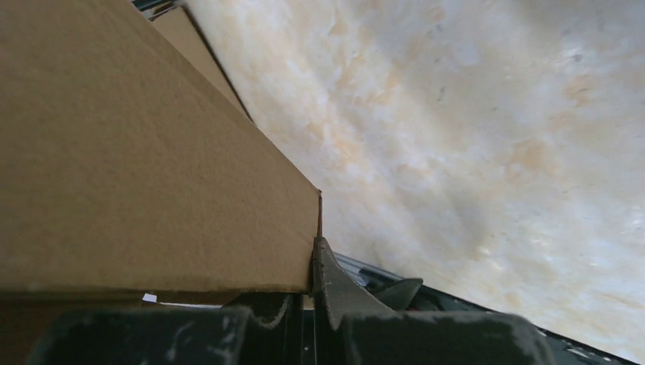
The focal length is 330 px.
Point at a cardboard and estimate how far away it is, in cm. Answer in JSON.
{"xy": [157, 201], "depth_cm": 6.5}
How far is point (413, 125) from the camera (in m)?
0.255
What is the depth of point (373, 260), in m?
0.579
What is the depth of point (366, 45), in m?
0.236
